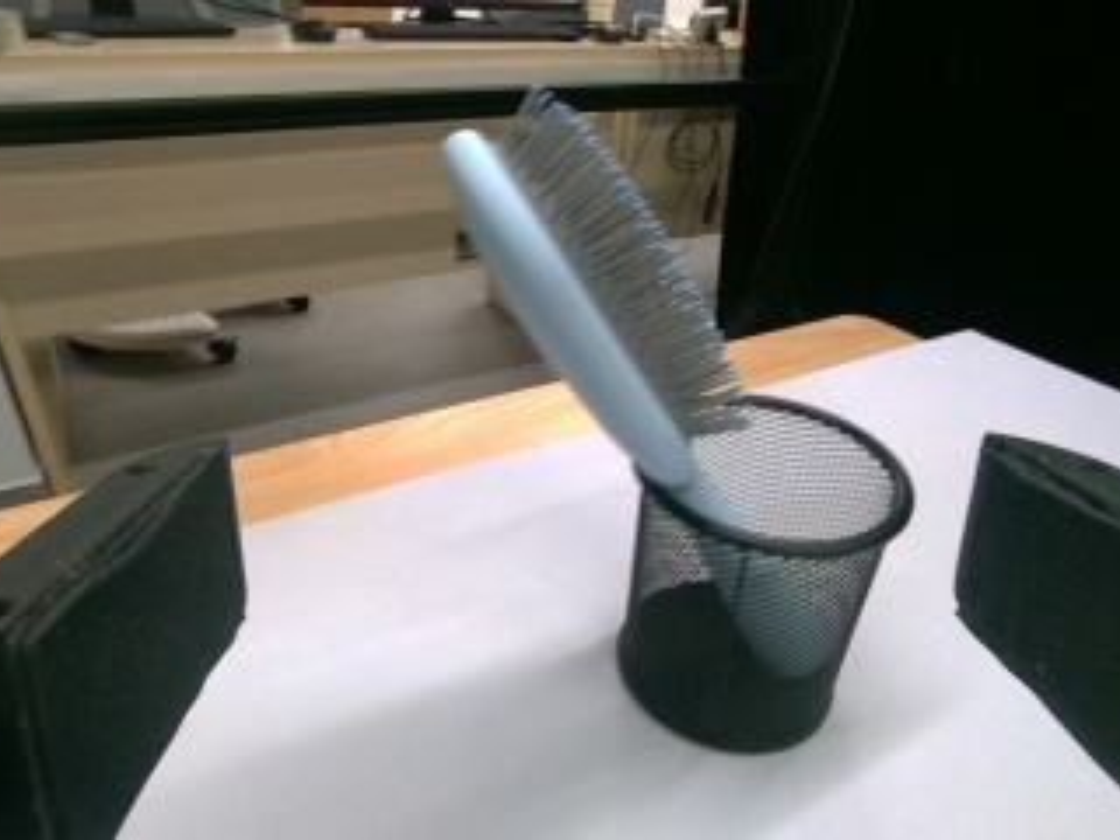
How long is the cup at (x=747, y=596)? It's about 4.9 inches long.
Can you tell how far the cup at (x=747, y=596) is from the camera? Its depth is about 9.1 inches.
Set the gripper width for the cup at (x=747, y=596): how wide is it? I'd say 3.0 inches.
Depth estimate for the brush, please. Around 7.2 inches.
